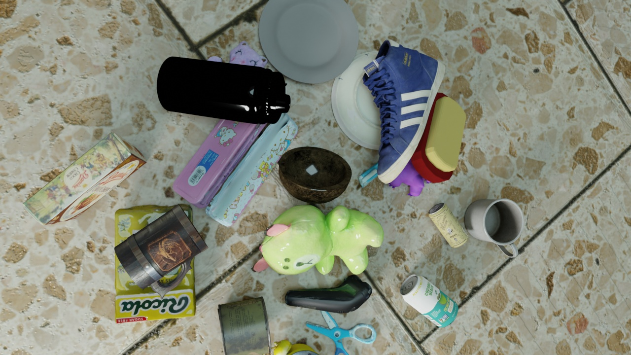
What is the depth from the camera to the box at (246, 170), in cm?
76.3
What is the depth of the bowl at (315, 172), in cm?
76.0
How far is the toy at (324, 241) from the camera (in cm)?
75.1
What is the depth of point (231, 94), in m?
0.65
